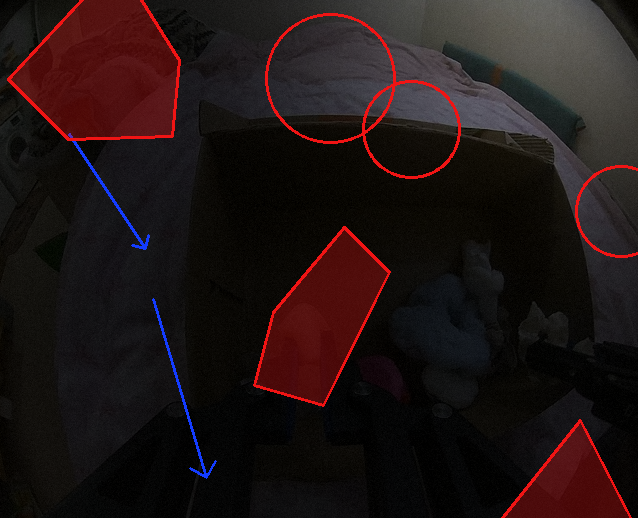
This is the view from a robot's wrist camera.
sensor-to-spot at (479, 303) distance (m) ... 0.18
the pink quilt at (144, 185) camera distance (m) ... 0.27
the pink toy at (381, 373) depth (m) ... 0.16
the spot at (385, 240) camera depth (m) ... 0.23
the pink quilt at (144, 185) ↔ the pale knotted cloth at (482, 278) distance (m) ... 0.38
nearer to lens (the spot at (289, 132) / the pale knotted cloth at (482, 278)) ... spot at (289, 132)
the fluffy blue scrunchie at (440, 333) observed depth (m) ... 0.16
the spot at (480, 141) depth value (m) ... 0.14
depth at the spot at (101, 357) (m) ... 0.18
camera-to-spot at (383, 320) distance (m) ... 0.21
